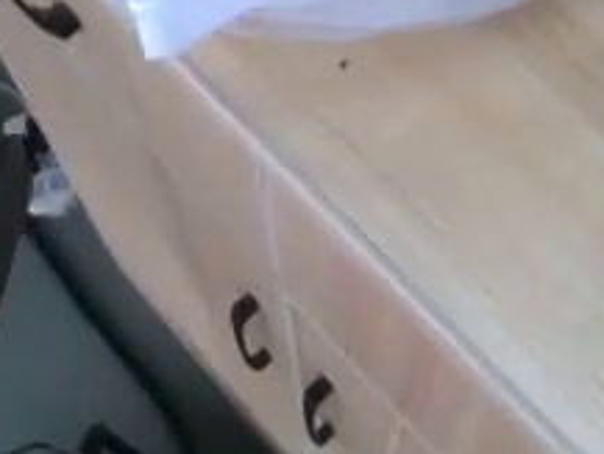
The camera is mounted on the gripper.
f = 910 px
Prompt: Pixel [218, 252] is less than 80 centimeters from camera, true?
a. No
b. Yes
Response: b

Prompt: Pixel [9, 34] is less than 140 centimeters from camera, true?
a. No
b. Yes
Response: b

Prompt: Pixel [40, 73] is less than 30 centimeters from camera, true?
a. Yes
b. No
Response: b

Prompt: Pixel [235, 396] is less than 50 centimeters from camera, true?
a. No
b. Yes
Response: a

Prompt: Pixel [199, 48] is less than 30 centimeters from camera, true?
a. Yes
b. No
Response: b

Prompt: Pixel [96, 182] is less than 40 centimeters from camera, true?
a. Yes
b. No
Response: b

